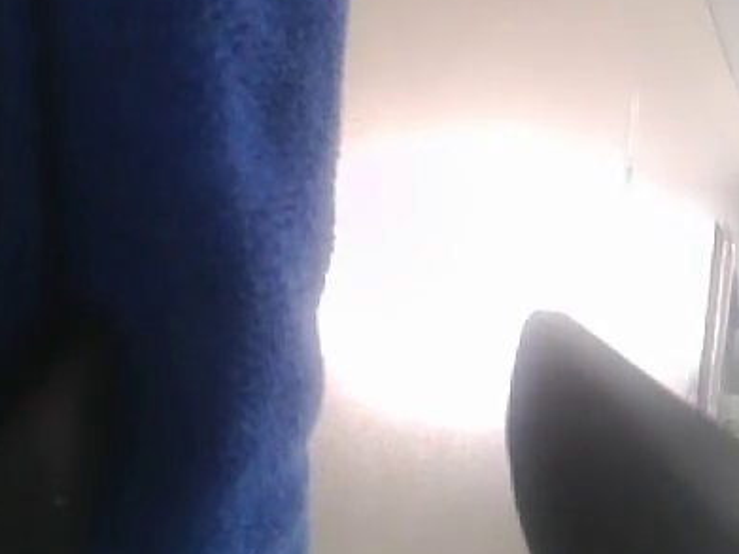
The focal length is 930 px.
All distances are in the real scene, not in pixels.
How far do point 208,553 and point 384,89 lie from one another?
0.552ft

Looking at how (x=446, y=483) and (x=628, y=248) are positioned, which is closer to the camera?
(x=446, y=483)

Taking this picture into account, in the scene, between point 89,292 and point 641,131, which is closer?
point 89,292

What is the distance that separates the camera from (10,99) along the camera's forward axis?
4.74 inches

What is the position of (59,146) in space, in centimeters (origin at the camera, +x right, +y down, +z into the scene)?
(-4.2, -1.7, 12.2)

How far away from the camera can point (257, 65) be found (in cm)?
12.8

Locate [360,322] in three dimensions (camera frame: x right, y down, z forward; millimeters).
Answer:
(-3, 13, 271)

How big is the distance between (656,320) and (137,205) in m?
0.692

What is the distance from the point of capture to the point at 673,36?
728 millimetres

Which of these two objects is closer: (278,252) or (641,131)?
(278,252)

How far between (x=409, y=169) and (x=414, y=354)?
0.204ft

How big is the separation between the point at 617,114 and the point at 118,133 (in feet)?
1.608

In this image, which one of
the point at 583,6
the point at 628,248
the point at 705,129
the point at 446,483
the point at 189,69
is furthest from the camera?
the point at 705,129

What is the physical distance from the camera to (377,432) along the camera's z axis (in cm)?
28.9

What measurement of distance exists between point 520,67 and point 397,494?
0.599 feet

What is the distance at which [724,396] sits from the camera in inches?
51.96

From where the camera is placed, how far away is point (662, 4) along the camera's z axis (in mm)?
673

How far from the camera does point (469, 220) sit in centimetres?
34.6

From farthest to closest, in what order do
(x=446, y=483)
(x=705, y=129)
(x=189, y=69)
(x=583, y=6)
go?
(x=705, y=129), (x=583, y=6), (x=446, y=483), (x=189, y=69)

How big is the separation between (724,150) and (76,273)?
1114 mm

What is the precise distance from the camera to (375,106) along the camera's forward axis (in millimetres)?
265

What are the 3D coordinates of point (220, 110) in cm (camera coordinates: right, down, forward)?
(-2.0, -2.2, 12.3)

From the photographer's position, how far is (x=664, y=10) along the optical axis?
2.241ft
